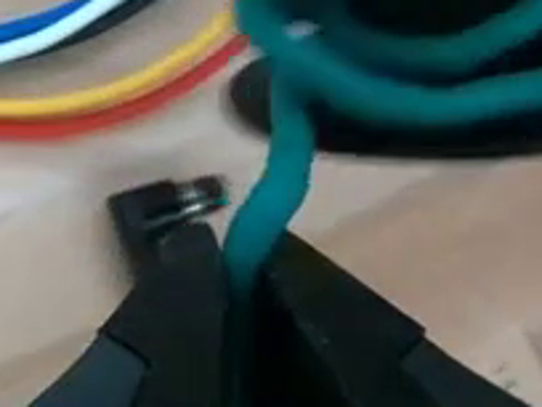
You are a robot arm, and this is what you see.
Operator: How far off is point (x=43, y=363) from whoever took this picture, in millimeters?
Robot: Close to 203 mm.
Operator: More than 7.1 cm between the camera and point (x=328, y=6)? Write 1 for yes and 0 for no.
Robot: 1
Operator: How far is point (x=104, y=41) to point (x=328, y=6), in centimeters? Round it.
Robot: Estimated: 13 cm.
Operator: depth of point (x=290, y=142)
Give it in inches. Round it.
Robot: I'd say 4 in.
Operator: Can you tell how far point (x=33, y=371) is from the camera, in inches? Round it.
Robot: Roughly 8 in.
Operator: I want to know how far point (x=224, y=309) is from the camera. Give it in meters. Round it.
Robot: 0.08 m.
